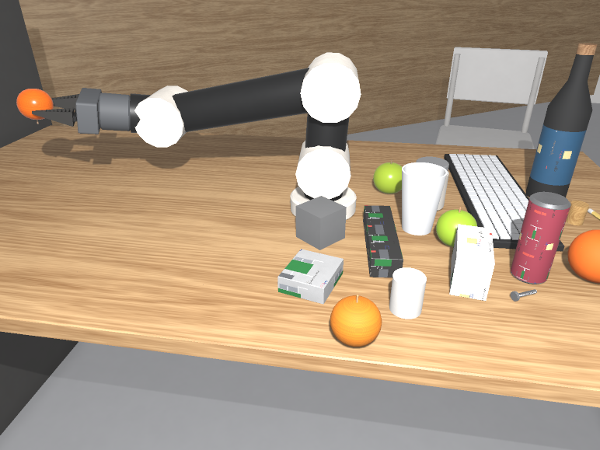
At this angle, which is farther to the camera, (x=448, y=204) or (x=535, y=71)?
(x=535, y=71)

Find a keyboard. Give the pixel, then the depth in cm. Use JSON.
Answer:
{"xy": [491, 196], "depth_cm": 93.5}

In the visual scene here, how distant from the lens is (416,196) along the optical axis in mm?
787

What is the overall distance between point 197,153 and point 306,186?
480mm

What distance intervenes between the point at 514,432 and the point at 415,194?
0.959m

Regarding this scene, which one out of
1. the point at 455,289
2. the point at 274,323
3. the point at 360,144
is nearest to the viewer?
the point at 274,323

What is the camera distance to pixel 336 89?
29.60 inches

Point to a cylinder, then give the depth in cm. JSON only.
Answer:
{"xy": [577, 212], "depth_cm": 84.8}

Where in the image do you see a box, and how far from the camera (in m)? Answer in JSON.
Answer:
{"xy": [381, 242], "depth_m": 0.740}

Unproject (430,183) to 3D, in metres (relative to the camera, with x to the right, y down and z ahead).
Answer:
(0.219, -0.069, 0.768)

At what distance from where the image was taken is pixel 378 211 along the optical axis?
83.7cm

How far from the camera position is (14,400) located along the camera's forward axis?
4.515ft

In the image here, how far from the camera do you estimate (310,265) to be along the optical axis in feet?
2.275

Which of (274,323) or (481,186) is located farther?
(481,186)

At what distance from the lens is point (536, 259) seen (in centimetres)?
67.4

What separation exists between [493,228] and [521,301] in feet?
0.613

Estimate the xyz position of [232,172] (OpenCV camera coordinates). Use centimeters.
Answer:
(-16.1, -12.4, 109.1)

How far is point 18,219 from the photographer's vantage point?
0.888m

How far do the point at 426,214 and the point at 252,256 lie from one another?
0.311m

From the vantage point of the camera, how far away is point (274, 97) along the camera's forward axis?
805 mm
